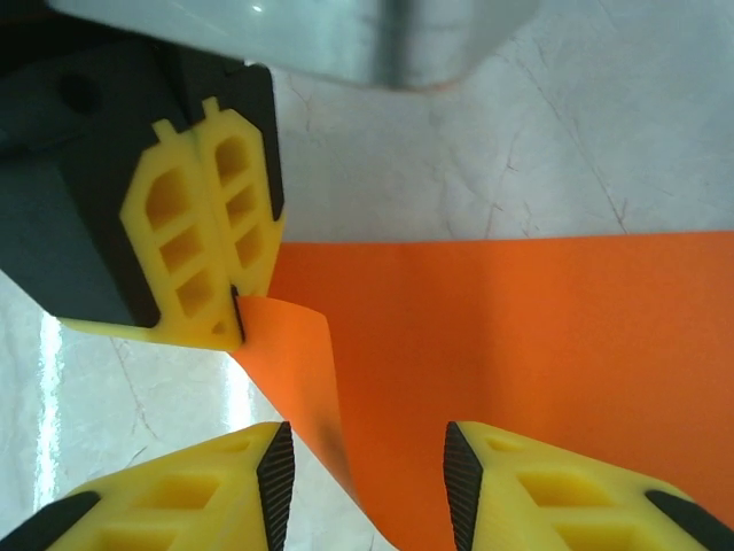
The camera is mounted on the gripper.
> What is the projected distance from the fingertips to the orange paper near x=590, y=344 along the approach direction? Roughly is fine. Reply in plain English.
Around 48 mm to go.
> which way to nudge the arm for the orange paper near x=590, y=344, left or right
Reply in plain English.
Going by the photo, right.
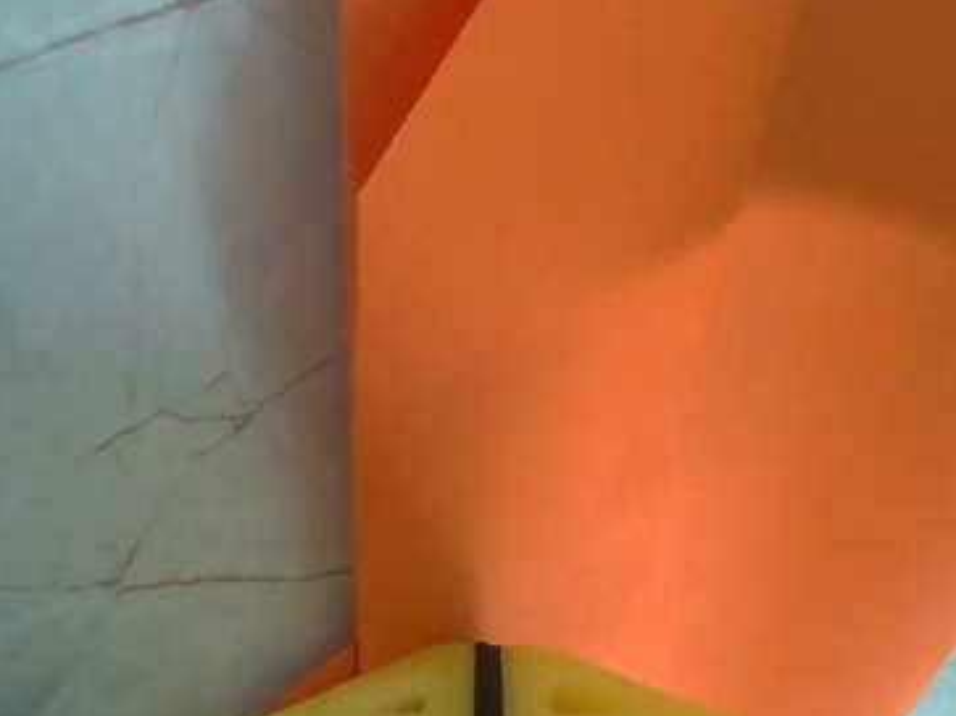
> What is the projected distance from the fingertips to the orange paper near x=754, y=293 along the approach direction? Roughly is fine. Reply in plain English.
Around 24 mm to go.
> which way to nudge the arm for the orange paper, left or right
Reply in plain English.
Going by the photo, right.
